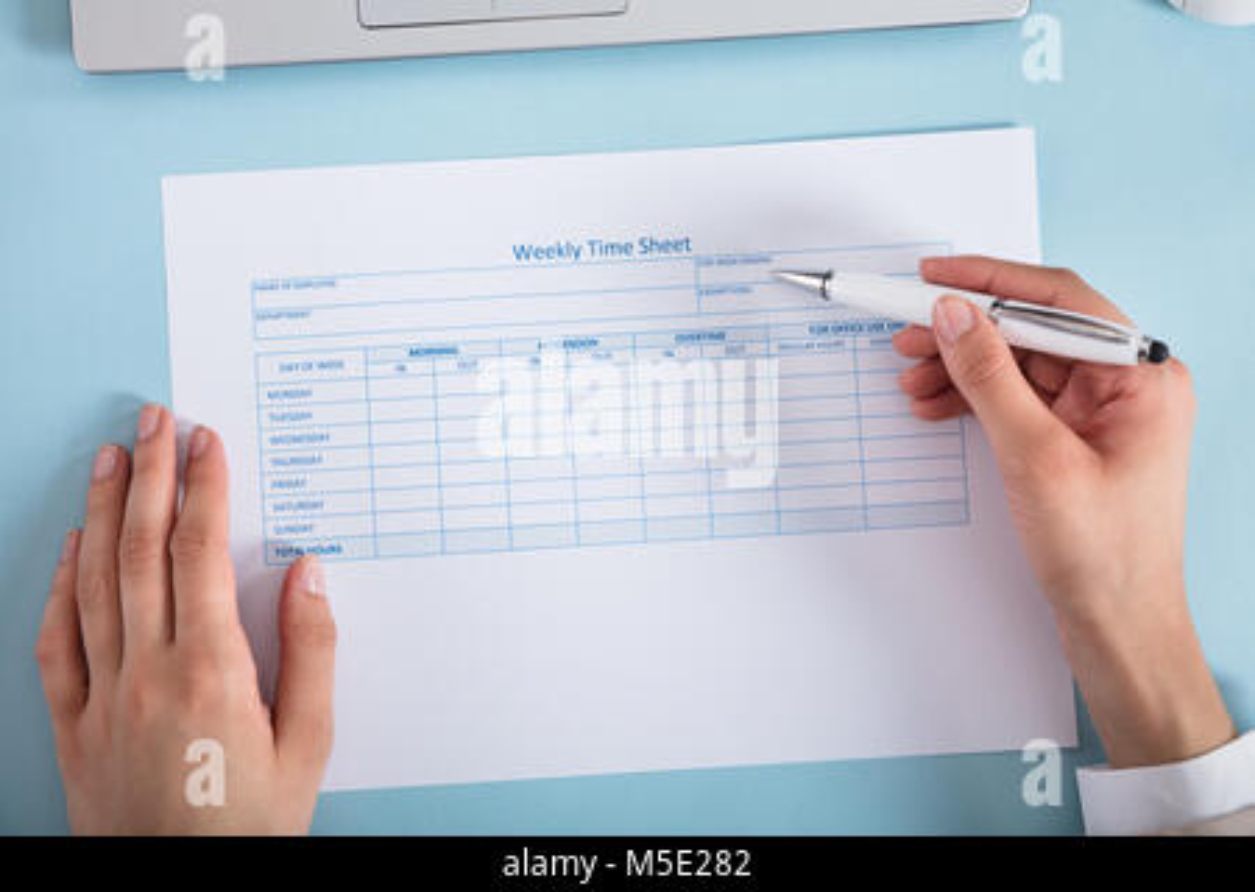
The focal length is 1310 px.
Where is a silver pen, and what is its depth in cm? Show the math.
Position in the image: (999, 310)
Edge pixels: (776, 274), (1169, 355)
Size in pixels = √((1169 − 776)² + (355 − 274)²) = 401 px
True size ≈ 12.5 cm
Distance from the camera = focal length × true size / size in pixels = 1310 × 12.5 / 401 = 40.8 cm
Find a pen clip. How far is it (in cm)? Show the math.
Position in the image: (1063, 321)
Edge pixels: (991, 305), (1139, 338)
Size in pixels = √((1139 − 991)² + (338 − 305)²) = 152 px
True size ≈ 4.7 cm
Distance from the camera = focal length × true size / size in pixels = 1310 × 4.7 / 152 = 40.5 cm
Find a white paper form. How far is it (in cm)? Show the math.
Position in the image: (634, 531)
Edge pixels: (174, 338), (1027, 572)
Size in pixels = √((1027 − 174)² + (572 − 338)²) = 885 px
True size ≈ 30.0 cm
Distance from the camera = focal length × true size / size in pixels = 1310 × 30.0 / 885 = 44.4 cm
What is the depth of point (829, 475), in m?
0.447
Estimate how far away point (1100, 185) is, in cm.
45.2
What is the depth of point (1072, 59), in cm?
45.1
